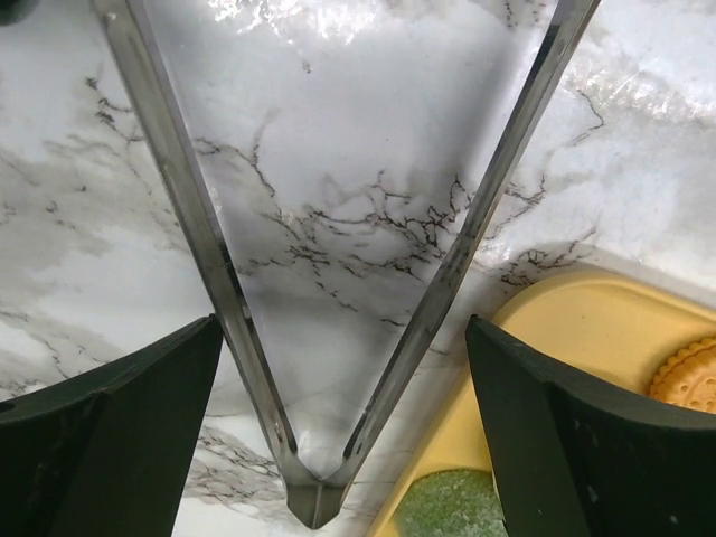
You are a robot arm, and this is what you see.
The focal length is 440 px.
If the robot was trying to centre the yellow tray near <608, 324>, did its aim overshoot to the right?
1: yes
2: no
2
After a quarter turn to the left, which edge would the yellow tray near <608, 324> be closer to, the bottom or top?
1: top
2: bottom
1
